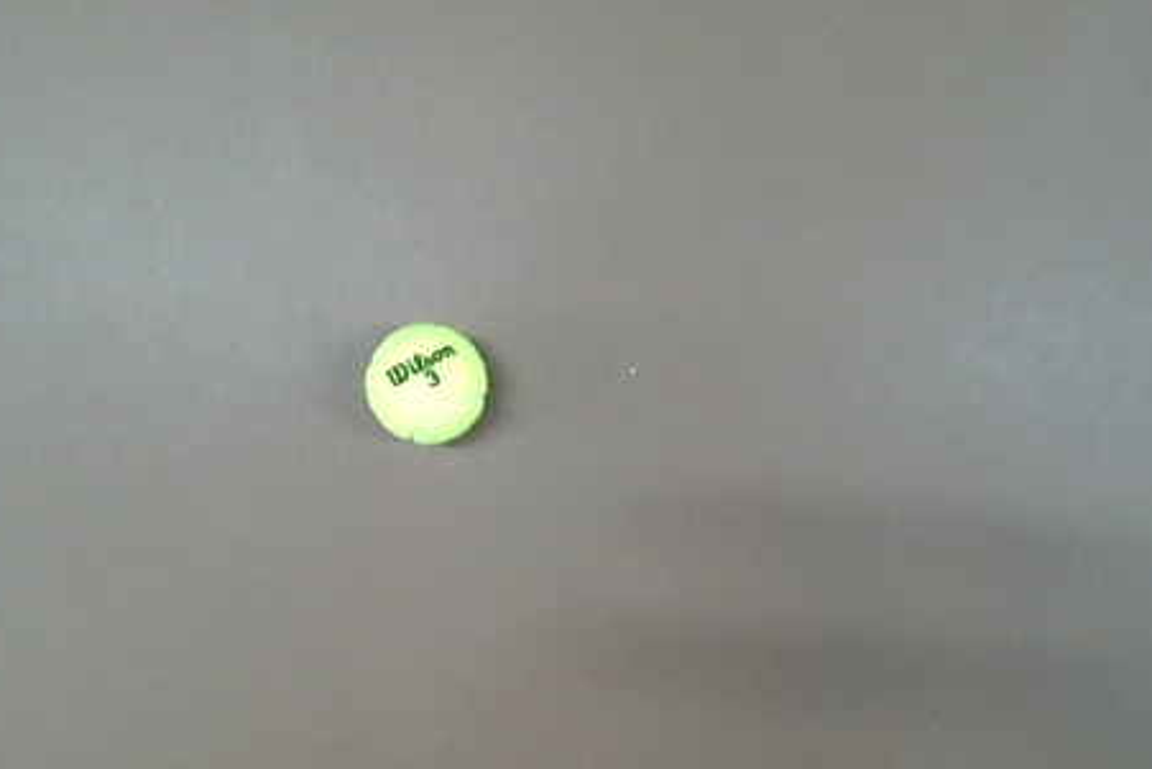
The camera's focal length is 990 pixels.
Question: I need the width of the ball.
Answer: 7.0 centimeters

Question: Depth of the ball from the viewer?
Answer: 54.5 centimeters

